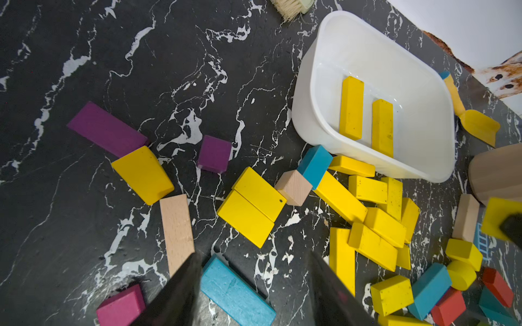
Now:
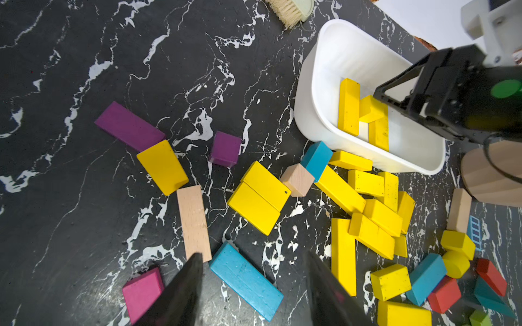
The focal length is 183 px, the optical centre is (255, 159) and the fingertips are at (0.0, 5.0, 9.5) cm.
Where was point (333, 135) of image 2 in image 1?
[333, 139]
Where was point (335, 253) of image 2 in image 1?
[334, 264]
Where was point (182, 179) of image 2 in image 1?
[166, 187]
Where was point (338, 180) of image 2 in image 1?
[337, 186]
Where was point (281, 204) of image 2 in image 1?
[276, 214]
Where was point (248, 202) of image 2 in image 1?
[239, 212]
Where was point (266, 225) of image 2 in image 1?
[259, 236]
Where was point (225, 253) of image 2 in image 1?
[213, 268]
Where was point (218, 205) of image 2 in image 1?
[207, 215]
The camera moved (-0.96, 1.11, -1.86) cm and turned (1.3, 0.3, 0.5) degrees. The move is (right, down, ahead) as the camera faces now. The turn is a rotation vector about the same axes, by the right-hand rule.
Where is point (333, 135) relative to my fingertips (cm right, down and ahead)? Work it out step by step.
Same point in image 1: (333, 139)
Lens distortion: small
Corrected for the turn = (333, 139) rotated by (-1.3, -0.3, -0.5) degrees = (332, 143)
Shift in y = 143 - 135 = 8 px, too small to triangulate
Estimated depth ≈ 21.9 cm
Right of the camera ≈ 9.4 cm
Down from the camera ≈ -2.7 cm
Offset = (right, down, depth) - fingertips = (9.4, -2.7, 21.9) - (0.0, 5.0, 9.5) = (9.4, -7.7, 12.4) cm
If I closed now, would that point be between the fingertips? no
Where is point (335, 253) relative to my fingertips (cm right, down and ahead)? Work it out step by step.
Same point in image 1: (334, 264)
Lens distortion: small
Corrected for the turn = (334, 264) rotated by (-1.3, -0.3, -0.5) degrees = (335, 269)
Shift in y = 269 - 253 = 16 px
Pixels from centre = 269 - 159 = 110 px
Depth = (focal length * move down - pixels from centre * move ahead) / shift = (183 * 1.11 - 110 * (-1.86)) / 16 = (203.13 - (-204.6)) / 16 = 407.73 / 16 = 25.5 cm
Right of the camera ≈ 11.2 cm
Down from the camera ≈ 12.3 cm
Offset = (right, down, depth) - fingertips = (11.2, 12.3, 25.5) - (0.0, 5.0, 9.5) = (11.2, 7.3, 16.0) cm
If I closed now, would that point be between the fingertips? no
